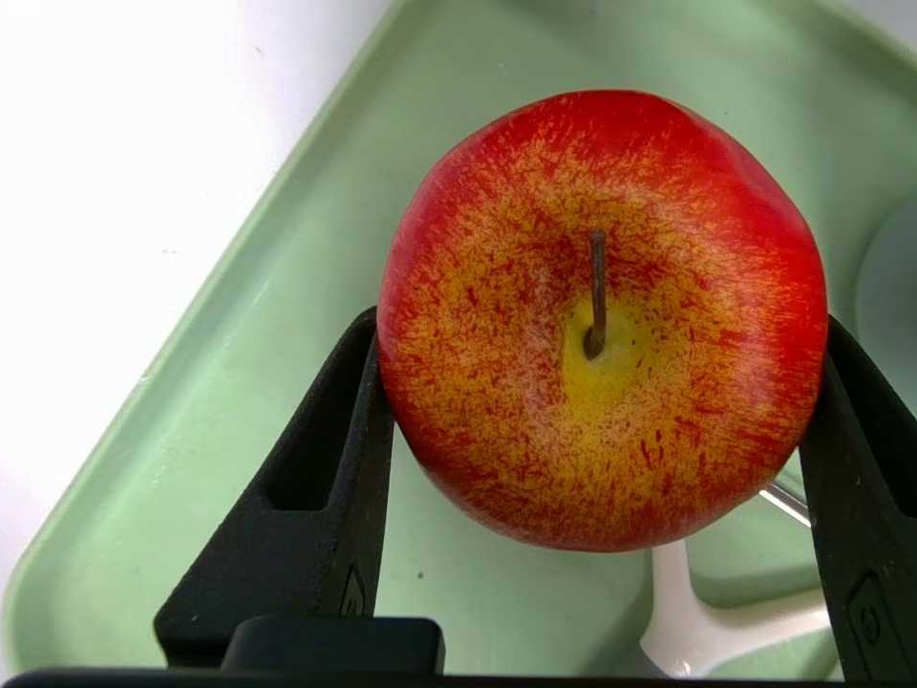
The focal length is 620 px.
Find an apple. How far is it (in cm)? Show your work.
Position in the image: (598, 447)
Edges: (602, 91), (602, 550)
Size in pixels = 550 - 91 = 459 px
Physical size ≈ 7.1 cm
Depth = focal length * physical size / size in pixels = 620 * 7.1 / 459 = 9.6 cm
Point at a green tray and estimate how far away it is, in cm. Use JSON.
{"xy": [848, 118], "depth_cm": 15.9}
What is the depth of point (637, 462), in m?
0.088
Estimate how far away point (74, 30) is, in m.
0.168
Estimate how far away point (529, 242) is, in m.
0.087
